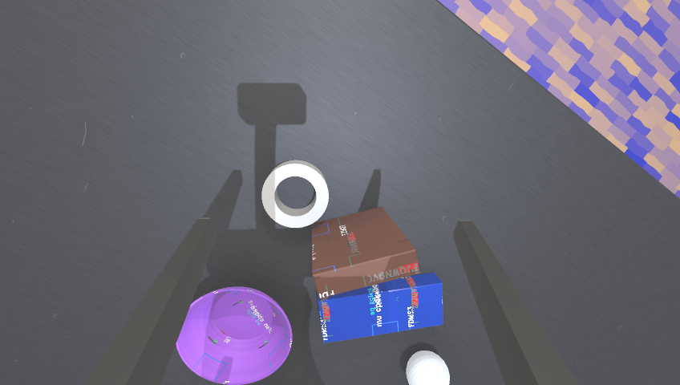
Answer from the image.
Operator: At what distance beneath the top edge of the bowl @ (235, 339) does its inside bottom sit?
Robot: 2.9 centimeters
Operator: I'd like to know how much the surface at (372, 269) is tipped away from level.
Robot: 0°
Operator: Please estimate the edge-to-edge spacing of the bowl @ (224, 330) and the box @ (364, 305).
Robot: 2.7 centimeters
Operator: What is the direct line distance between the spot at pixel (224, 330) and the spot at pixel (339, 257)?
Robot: 15.5 centimeters
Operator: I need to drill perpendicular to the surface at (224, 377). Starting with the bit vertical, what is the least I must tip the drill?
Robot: 68°
